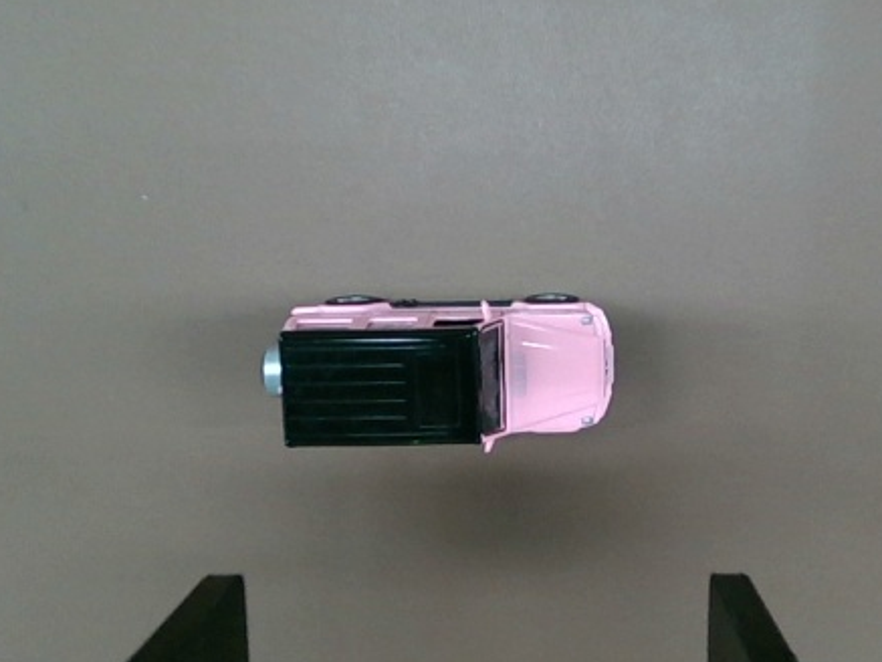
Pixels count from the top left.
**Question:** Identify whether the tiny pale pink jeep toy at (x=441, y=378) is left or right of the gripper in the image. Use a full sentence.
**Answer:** The lateral correction needed for the tiny pale pink jeep toy at (x=441, y=378) is to the left.

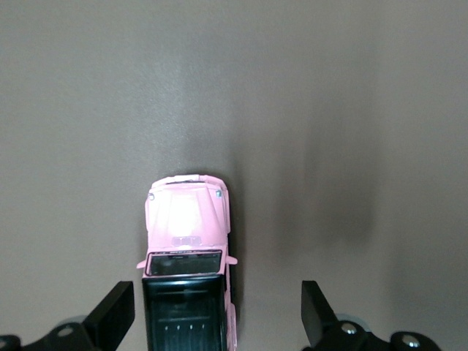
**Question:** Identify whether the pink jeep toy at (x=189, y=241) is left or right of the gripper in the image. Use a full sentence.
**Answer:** The lateral correction needed for the pink jeep toy at (x=189, y=241) is to the left.

